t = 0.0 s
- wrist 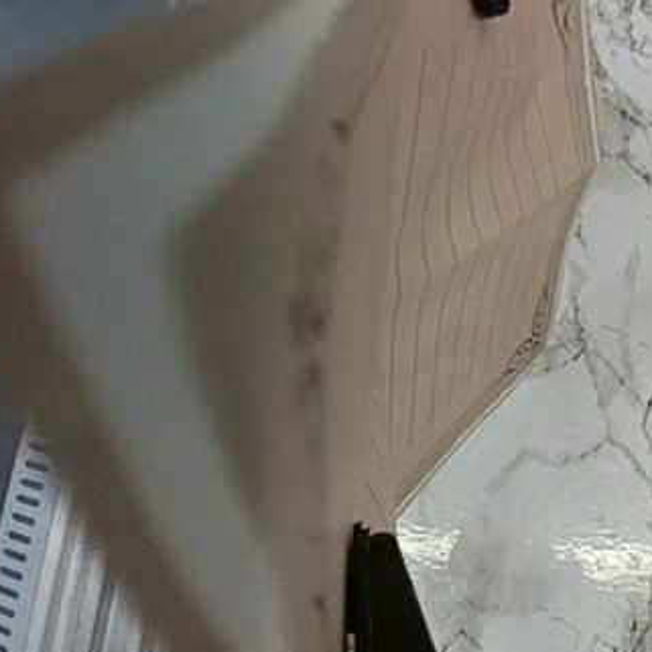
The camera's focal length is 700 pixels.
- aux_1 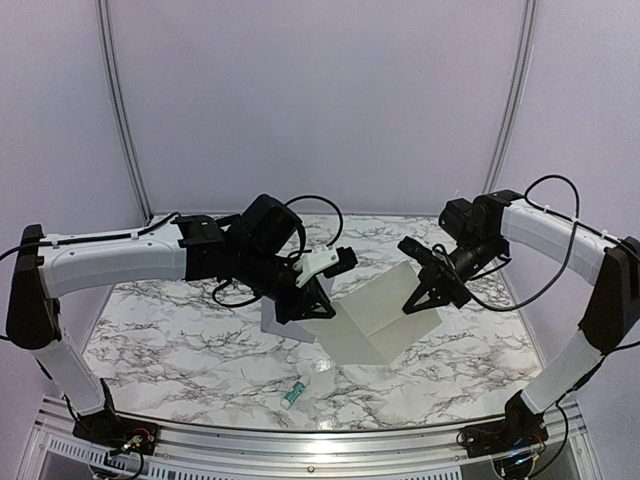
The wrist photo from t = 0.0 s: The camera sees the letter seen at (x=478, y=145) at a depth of 0.169 meters.
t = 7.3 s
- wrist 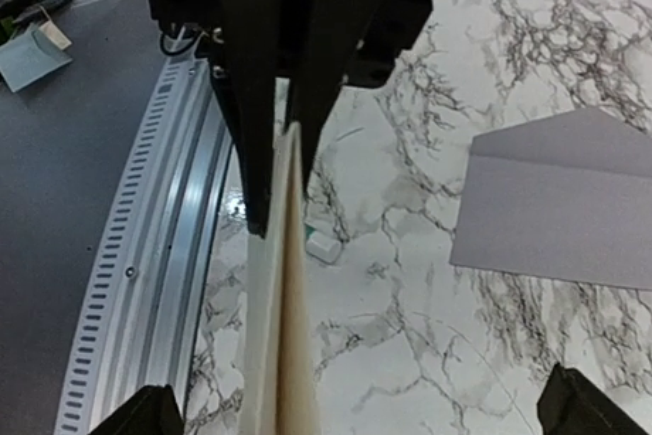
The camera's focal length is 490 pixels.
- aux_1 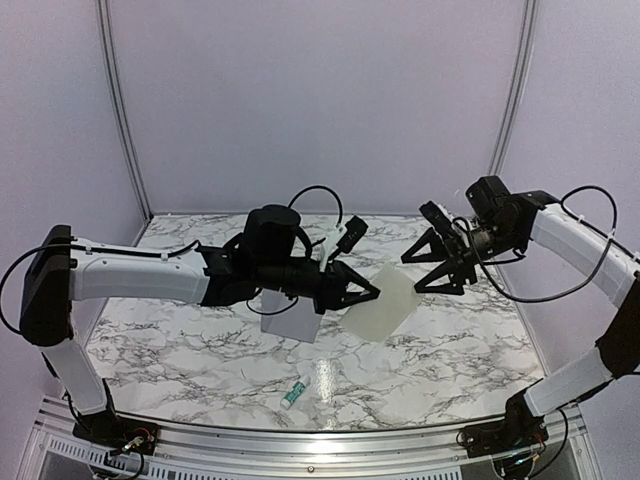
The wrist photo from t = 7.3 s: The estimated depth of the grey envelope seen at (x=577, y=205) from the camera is 0.381 meters.
